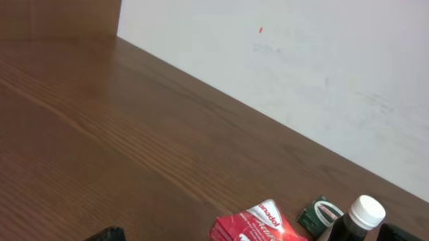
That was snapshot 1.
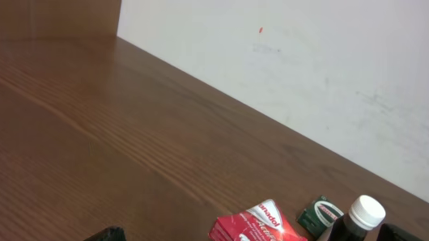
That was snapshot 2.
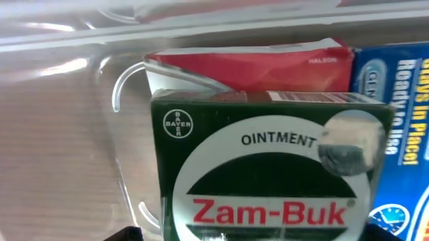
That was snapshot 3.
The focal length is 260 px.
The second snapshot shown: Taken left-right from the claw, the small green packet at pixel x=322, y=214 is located 10.7cm to the right.
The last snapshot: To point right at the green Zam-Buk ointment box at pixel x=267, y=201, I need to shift 0.7cm to the right and 2.4cm up.
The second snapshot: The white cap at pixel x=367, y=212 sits 20.4cm from the gripper's fingertips.
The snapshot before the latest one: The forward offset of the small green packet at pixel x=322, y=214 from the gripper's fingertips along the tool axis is 21.5cm.
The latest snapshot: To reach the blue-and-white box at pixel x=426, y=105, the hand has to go right.
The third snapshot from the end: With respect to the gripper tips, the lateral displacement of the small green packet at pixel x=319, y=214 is 10.3cm to the right.
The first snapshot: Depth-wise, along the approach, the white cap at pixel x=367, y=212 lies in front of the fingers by 13.2cm.
